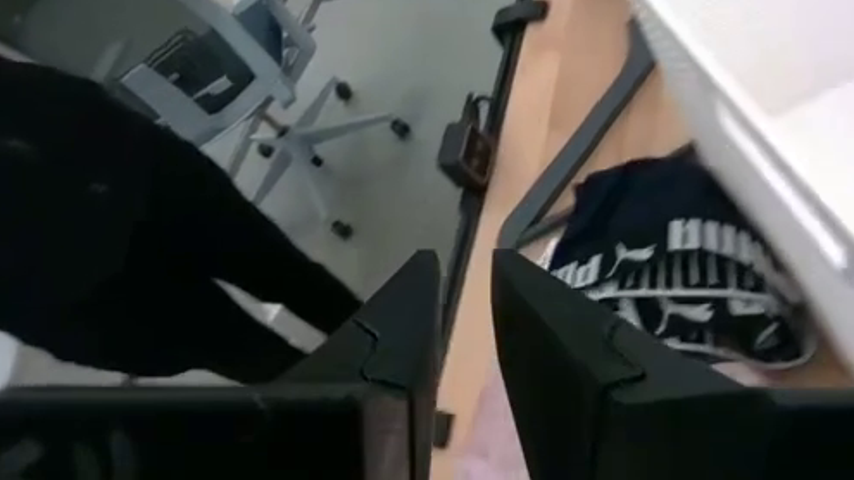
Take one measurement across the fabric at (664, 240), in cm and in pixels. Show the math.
Physical size ≈ 16.0 cm
Endpoints: (579, 188), (809, 328)
Size in pixels = √((809 − 579)² + (328 − 188)²) = 269 px
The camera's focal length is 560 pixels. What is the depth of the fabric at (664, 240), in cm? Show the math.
Distance = focal length × physical size ÷ size in pixels = 560 × 16.0 ÷ 269 = 33.3 cm
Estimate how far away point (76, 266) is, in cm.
67.8
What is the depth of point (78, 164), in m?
0.677
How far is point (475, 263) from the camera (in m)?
0.467
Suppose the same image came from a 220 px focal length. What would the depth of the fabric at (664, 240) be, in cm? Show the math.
Distance = focal length × physical size ÷ size in pixels = 220 × 16.0 ÷ 269 = 13.1 cm
